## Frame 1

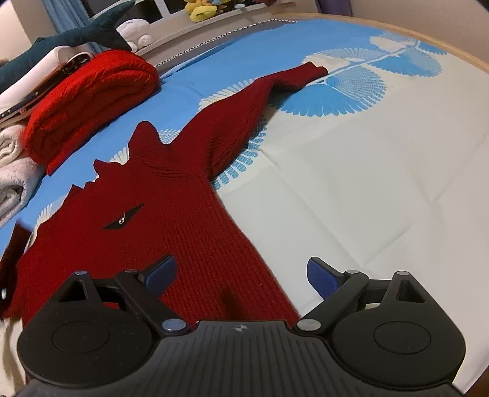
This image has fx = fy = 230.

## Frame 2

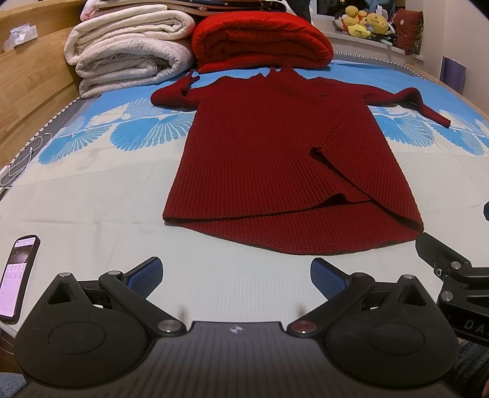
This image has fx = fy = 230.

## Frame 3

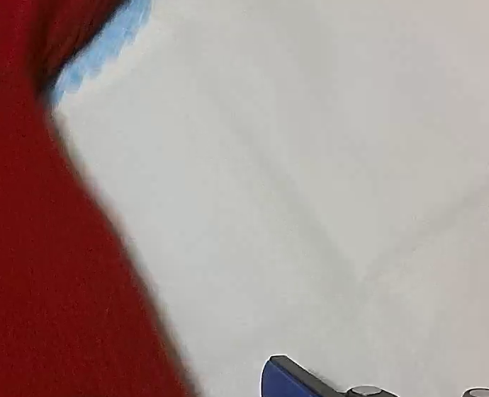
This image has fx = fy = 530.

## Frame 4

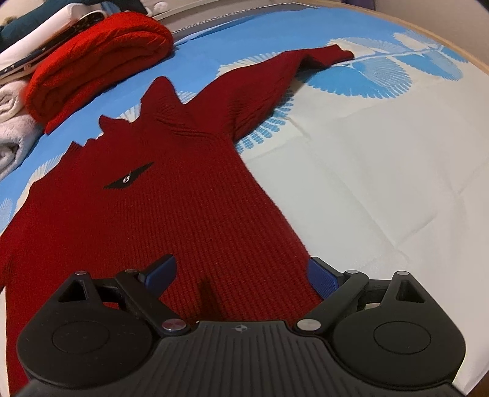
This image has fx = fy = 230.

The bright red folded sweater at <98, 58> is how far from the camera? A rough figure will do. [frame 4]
around 50 centimeters

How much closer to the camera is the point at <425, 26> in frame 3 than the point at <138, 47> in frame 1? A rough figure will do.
66 centimeters

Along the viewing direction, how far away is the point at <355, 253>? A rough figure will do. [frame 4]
around 17 centimeters

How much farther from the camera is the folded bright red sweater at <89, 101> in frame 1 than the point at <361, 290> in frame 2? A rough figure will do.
50 centimeters

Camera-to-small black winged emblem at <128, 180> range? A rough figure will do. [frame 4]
around 27 centimeters

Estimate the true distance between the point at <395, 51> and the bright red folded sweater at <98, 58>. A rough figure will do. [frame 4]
around 85 centimeters

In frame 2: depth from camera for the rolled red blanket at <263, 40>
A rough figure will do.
around 70 centimeters

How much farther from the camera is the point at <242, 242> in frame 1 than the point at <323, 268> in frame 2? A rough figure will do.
11 centimeters

